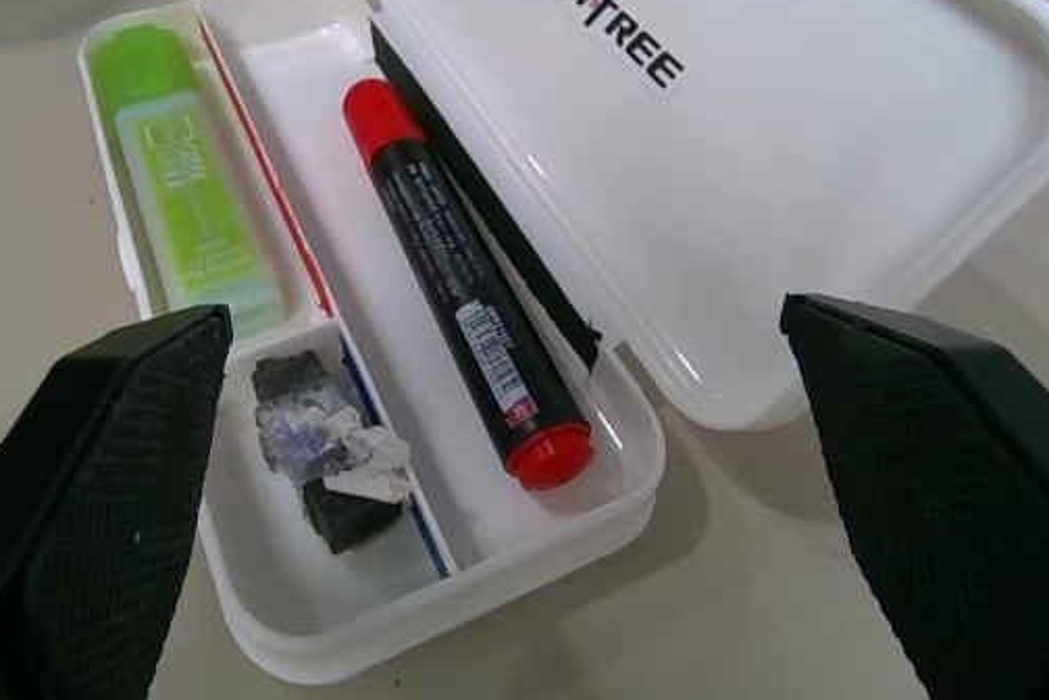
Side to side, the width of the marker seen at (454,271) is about 1.8 cm.
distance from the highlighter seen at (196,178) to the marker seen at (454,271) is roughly 7.6 cm
